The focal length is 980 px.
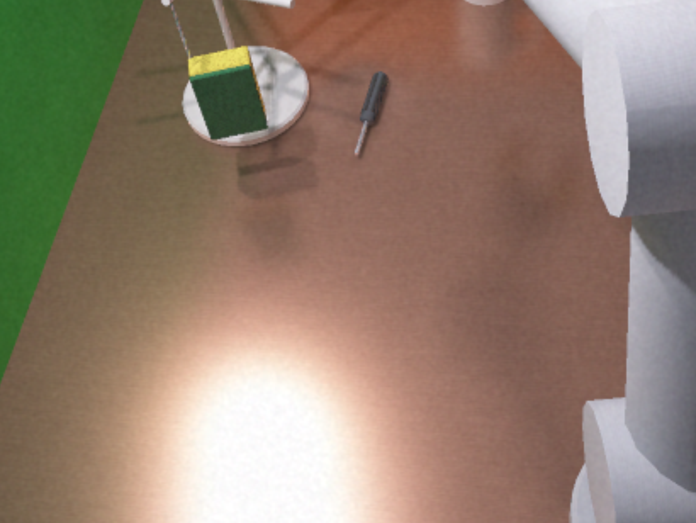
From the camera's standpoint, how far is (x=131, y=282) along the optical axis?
0.981 m

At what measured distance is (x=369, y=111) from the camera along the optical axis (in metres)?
1.042

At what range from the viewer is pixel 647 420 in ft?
2.056

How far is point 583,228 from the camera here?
3.119ft

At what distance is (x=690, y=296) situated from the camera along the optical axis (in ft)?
1.788

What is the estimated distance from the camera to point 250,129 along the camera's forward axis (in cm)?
96.5

